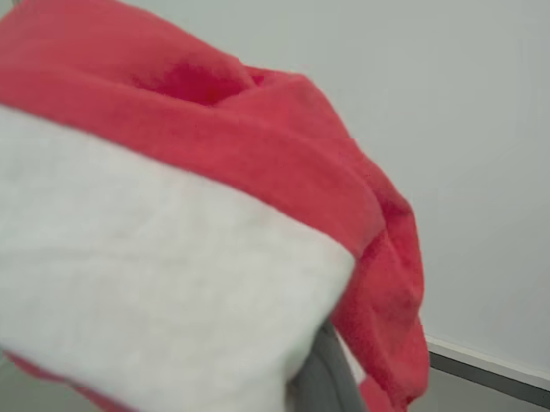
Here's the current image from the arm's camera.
Which is more close to camera, pixel (479,179) or pixel (436,398)?
pixel (479,179)
How far is pixel (342,88) from me, looking through this camera, in cm? Just the number.
60
How far is pixel (436,398) away from pixel (483,304), in cm? Just the number.
19
Could you estimate how far pixel (484,350) is from the camera, in cm? Just the number.
62
Using depth, how far is pixel (342,88) from pixel (1,379), in cm? Just the number.
85
Please determine how far apart pixel (479,179) and pixel (484,350) are. I need it in cm. Just the number.
31
